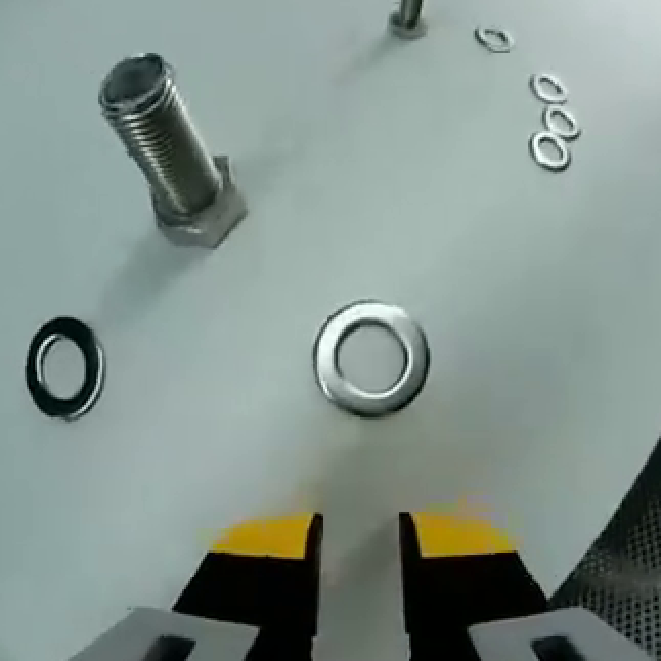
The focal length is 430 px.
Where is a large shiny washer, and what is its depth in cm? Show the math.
Pixel: (353, 398)
Edge pixels: (371, 301), (371, 416)
Span in the image = 416 - 301 = 115 px
True span ≈ 3.7 cm
Distance from the camera = focal length × true span / span in the image = 430 × 3.7 / 115 = 13.8 cm
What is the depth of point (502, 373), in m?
0.14
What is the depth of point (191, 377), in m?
0.13
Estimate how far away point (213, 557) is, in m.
0.08
